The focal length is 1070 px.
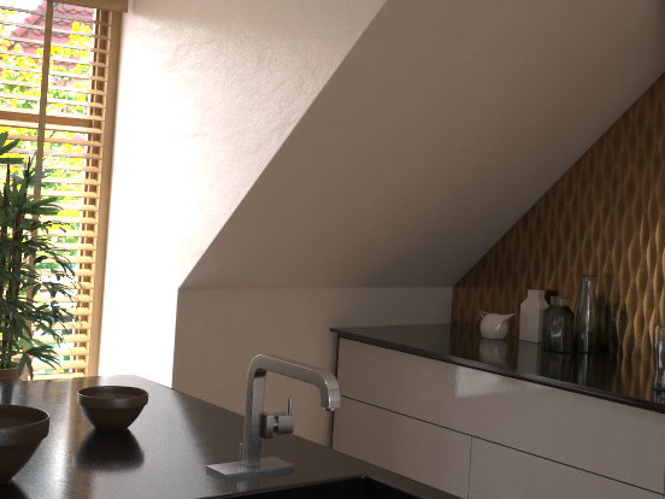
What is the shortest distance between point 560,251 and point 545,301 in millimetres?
198

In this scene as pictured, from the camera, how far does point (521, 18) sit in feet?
10.0

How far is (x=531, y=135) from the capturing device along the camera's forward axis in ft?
11.9

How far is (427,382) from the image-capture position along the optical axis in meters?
3.65

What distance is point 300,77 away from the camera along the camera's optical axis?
10.3 feet

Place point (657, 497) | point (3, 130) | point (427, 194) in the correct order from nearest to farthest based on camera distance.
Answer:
point (657, 497), point (427, 194), point (3, 130)

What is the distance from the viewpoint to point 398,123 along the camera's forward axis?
3308 mm

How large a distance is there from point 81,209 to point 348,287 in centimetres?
104

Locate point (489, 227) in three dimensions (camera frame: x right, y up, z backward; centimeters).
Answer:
(61, 9, -411)

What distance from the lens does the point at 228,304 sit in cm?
384

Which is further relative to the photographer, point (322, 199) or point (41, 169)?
point (41, 169)

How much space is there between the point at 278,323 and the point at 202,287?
1.15 feet

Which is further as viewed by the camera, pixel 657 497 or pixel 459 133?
pixel 459 133

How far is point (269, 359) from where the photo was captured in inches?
77.5

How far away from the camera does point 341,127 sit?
127 inches

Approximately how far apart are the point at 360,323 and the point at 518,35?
57.9 inches

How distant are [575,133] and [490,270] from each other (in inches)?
30.3

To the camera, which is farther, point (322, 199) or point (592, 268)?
point (592, 268)

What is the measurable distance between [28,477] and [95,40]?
2.57m

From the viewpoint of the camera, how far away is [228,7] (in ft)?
11.4

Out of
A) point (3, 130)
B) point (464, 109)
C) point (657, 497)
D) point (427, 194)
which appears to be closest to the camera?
point (657, 497)

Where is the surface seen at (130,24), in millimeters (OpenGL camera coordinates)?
(-766, 856, -4088)

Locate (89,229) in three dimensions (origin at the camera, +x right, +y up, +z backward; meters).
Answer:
(-0.93, 0.08, -4.20)
